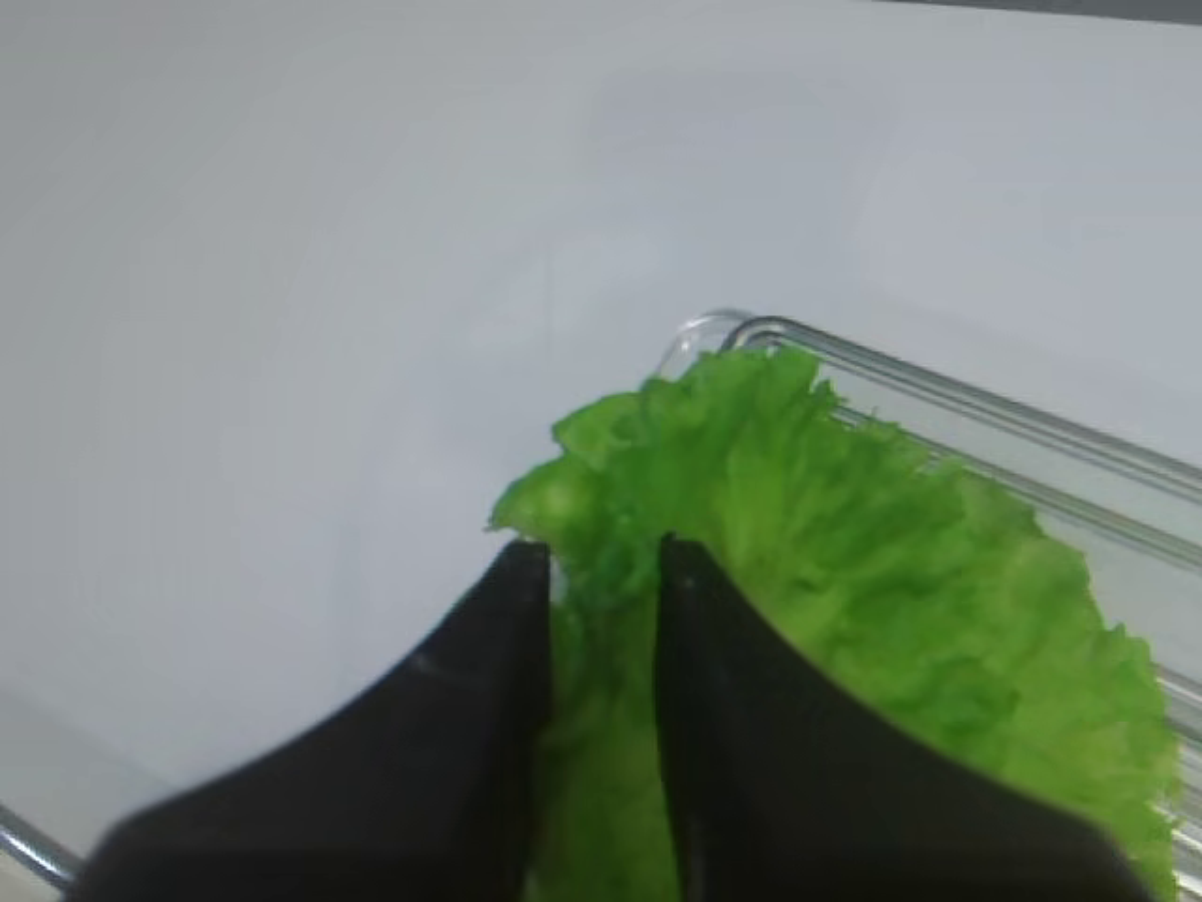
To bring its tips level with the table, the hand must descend 4 inches.
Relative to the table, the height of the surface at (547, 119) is 0 inches.
